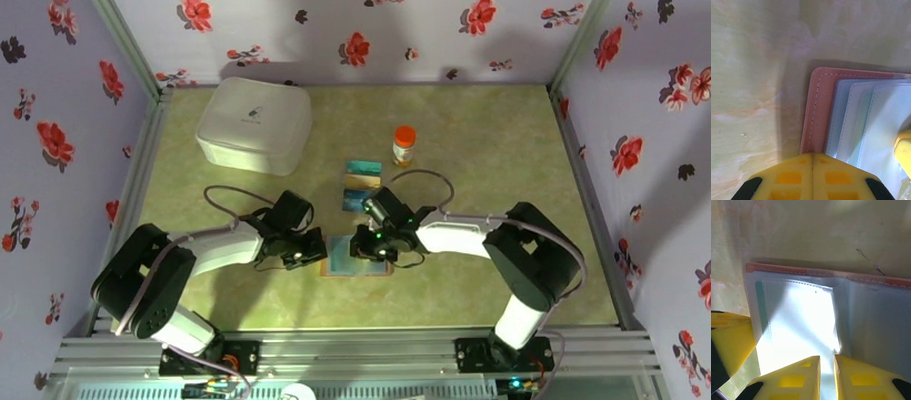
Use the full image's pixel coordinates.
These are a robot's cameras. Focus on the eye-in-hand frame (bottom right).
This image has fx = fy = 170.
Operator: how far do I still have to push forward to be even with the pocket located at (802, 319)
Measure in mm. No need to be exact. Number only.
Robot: 14
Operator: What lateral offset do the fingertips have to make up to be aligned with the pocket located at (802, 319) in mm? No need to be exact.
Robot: left: 15
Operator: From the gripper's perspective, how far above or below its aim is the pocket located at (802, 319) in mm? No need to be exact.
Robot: up: 20
